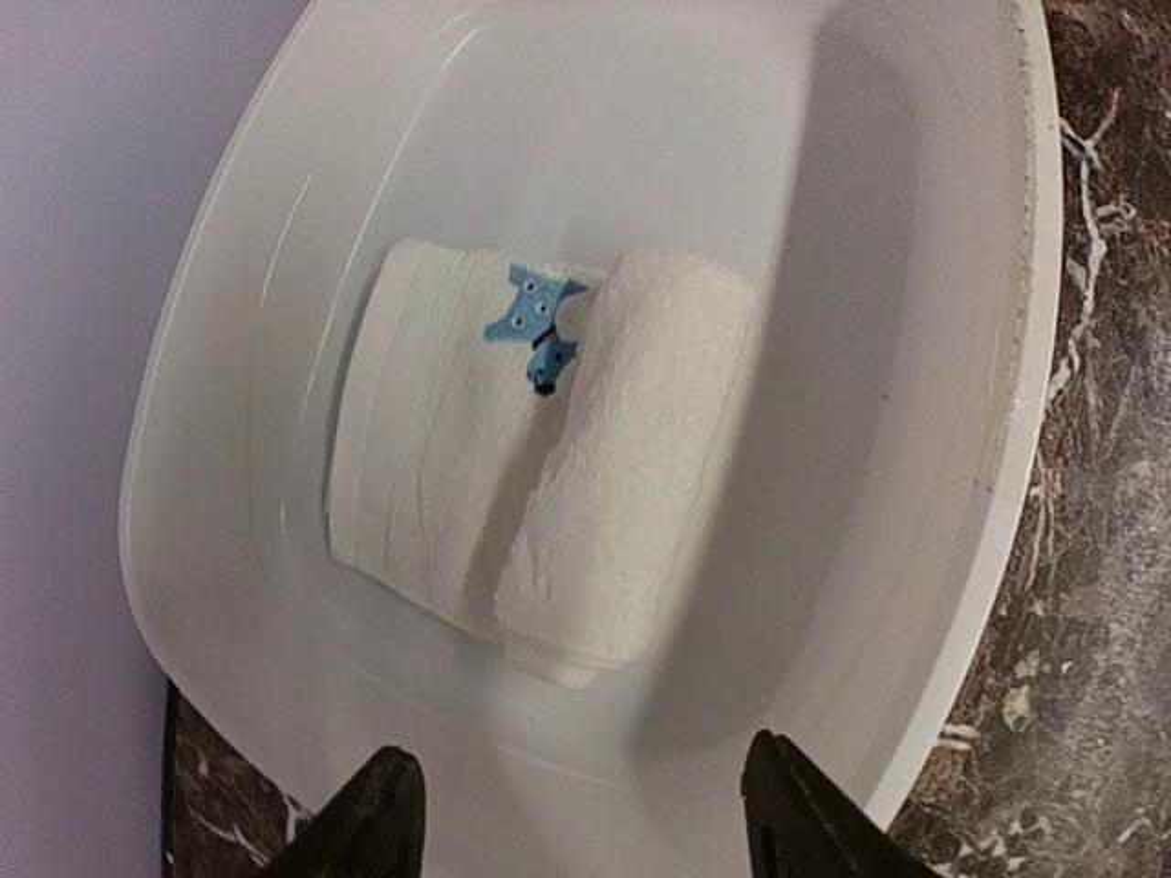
With x increasing rightward, is the step dx from the image centre to the white basin @ column 1025, row 368 positive?
A. no
B. yes

B

Want the white basin @ column 1025, row 368 closer to the image centre? Push it from which side, left or right?
A. left
B. right

B

